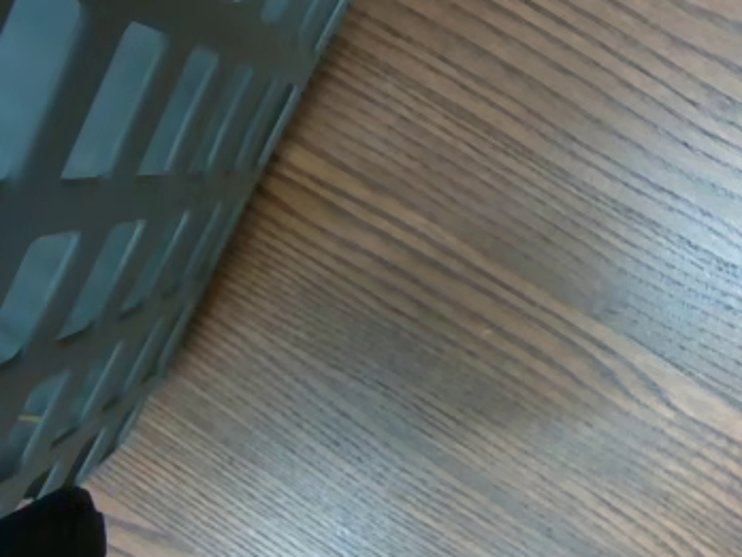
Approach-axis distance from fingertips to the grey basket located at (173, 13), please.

2.1 inches

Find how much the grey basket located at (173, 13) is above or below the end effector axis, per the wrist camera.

up 2.4 inches

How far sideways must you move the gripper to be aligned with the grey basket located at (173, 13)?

left 1.9 inches

